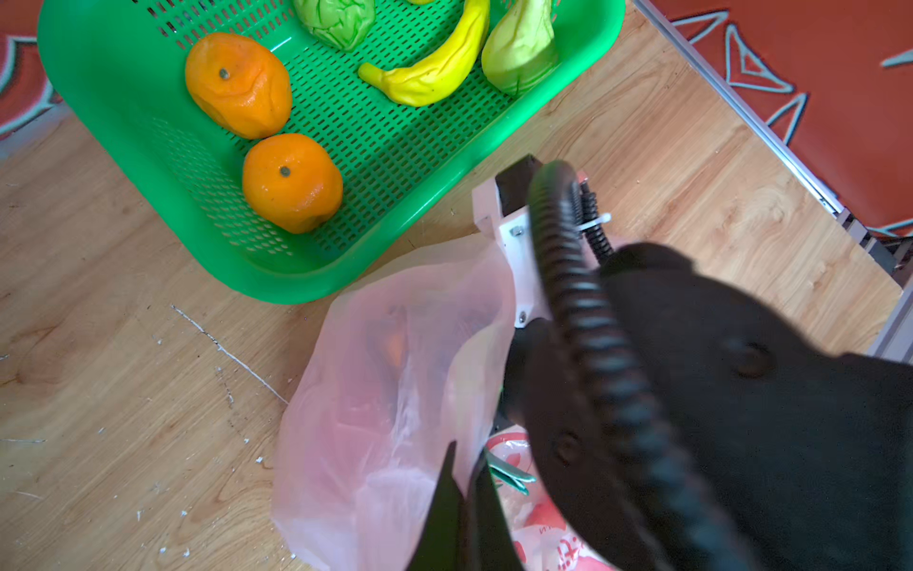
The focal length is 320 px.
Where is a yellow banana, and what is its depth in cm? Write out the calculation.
Position in the image: (416, 86)
Opposite edges: (384, 93), (488, 28)
Apparent span = √((488 − 384)² + (93 − 28)²) = 123 px
Real span ≈ 11.9 cm
Distance from the camera = focal length × real span ÷ apparent span = 320 × 11.9 ÷ 123 = 31.0 cm
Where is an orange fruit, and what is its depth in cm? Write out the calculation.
Position in the image: (236, 78)
Opposite edges: (214, 121), (264, 47)
Apparent span = √((264 − 214)² + (121 − 47)²) = 89 px
Real span ≈ 7.0 cm
Distance from the camera = focal length × real span ÷ apparent span = 320 × 7.0 ÷ 89 = 25.2 cm
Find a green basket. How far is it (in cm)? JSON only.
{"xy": [112, 46], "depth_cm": 22.4}
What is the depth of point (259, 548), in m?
0.260
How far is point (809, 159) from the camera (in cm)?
43.3
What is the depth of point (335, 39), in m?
0.289
